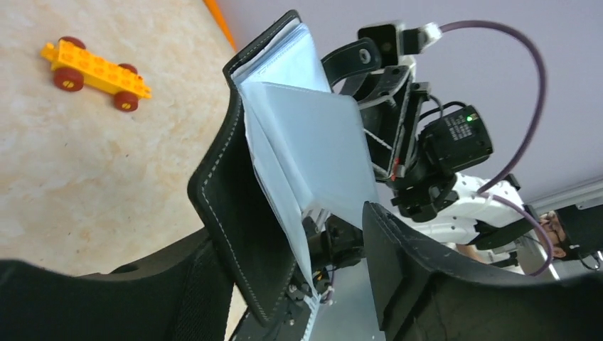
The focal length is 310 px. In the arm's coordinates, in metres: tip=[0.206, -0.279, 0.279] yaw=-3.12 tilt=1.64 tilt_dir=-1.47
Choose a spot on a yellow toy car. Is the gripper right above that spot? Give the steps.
Yellow toy car: pixel (96, 71)
Where the gripper would land: (306, 210)
Error right in the image ≈ -0.118 m
Error up in the image ≈ 0.247 m
Image right, in the arm's axes = (cos(yaw), sin(yaw)) = (cos(-3.12), sin(-3.12)) = (-1.000, -0.022)
Image up, in the arm's axes = (-sin(yaw), cos(yaw)) = (0.022, -1.000)
Move = error right · image right + error up · image up = -0.118 · (-1.000, -0.022) + 0.247 · (0.022, -1.000) = (0.123, -0.244) m
New position = tip + move = (0.206, -0.279) + (0.123, -0.244) = (0.329, -0.523) m
Distance to move = √(0.123² + (-0.244)²) = 0.273 m
Lined up (within 0.02 m)? 0.273 ≥ 0.02, so no
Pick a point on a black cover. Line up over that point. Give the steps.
Black cover: pixel (235, 192)
Where the gripper would land: (306, 210)
Error right in the image ≈ -0.047 m
Error up in the image ≈ -0.024 m, after correcting for the viewing angle (in raw pixels, the point is above the landing spot)
Image right, in the arm's axes = (cos(yaw), sin(yaw)) = (cos(-3.12), sin(-3.12)) = (-1.000, -0.022)
Image up, in the arm's axes = (-sin(yaw), cos(yaw)) = (0.022, -1.000)
Move = error right · image right + error up · image up = -0.047 · (-1.000, -0.022) + (-0.024) · (0.022, -1.000) = (0.046, 0.025) m
New position = tip + move = (0.206, -0.279) + (0.046, 0.025) = (0.252, -0.254) m
Distance to move = √(0.046² + 0.025²) = 0.052 m
Lined up to begin with (within 0.02 m)? 0.052 ≥ 0.02, so no
